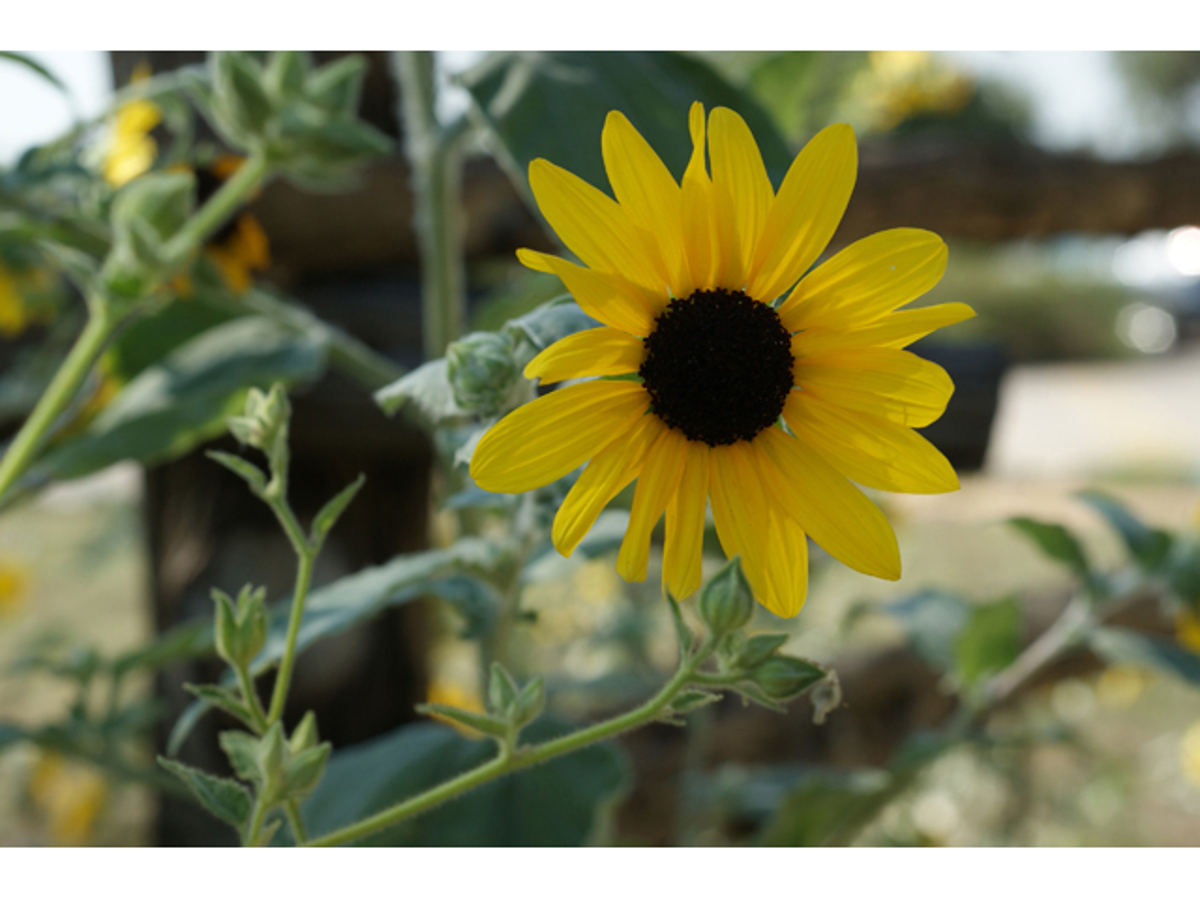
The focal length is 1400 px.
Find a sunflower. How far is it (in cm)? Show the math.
Position in the image: (730, 362)
Endpoints: (621, 115), (797, 610)
Apparent span = √((797 − 621)² + (610 − 115)²) = 525 px
Physical span ≈ 8.8 cm
Depth = focal length × physical span / apparent span = 1400 × 8.8 / 525 = 23.5 cm
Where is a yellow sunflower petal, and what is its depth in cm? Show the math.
Position in the image: (882, 330)
Endpoints: (792, 349), (974, 312)
Apparent span = √((974 − 792)² + (349 − 312)²) = 186 px
Physical span ≈ 3.1 cm
Depth = focal length × physical span / apparent span = 1400 × 3.1 / 186 = 23.3 cm
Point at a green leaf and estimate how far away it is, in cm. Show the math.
Position in the image: (589, 94)
Endpoints: (473, 98), (773, 124)
Apparent span = √((773 − 473)² + (124 − 98)²) = 301 px
Physical span ≈ 6.8 cm
Depth = focal length × physical span / apparent span = 1400 × 6.8 / 301 = 31.6 cm
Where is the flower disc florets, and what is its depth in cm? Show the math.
Position in the image: (719, 366)
Endpoints: (711, 291), (724, 443)
Apparent span = √((724 − 711)² + (443 − 291)²) = 153 px
Physical span ≈ 2.6 cm
Depth = focal length × physical span / apparent span = 1400 × 2.6 / 153 = 23.8 cm
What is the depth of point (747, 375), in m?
0.238
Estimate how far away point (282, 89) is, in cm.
34.0
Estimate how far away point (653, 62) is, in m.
0.336
